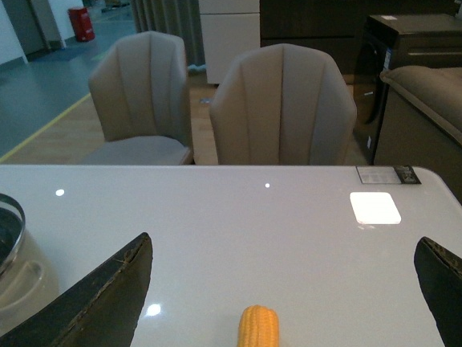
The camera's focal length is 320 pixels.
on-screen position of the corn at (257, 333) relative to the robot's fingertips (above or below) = below
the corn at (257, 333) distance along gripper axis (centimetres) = 16
